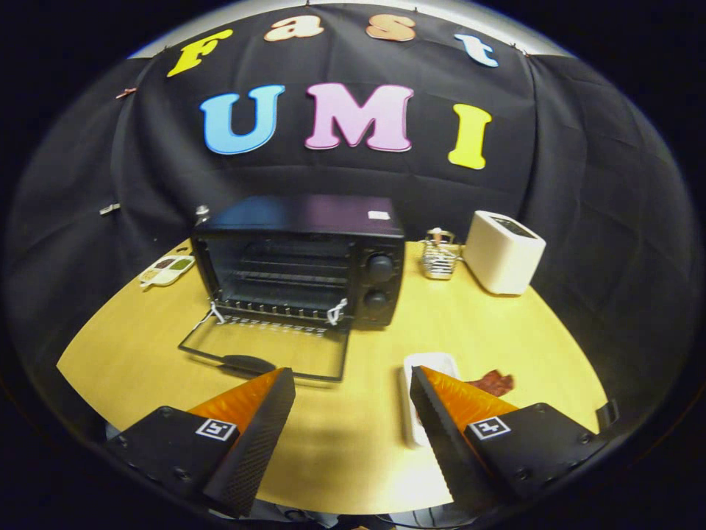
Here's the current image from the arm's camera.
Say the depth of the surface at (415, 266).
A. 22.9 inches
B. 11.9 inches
A. 22.9 inches

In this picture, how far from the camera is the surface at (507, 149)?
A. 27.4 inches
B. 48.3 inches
A. 27.4 inches

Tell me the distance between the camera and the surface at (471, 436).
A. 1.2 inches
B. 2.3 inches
B. 2.3 inches

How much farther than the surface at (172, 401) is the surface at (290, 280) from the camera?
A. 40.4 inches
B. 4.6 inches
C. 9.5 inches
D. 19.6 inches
C. 9.5 inches

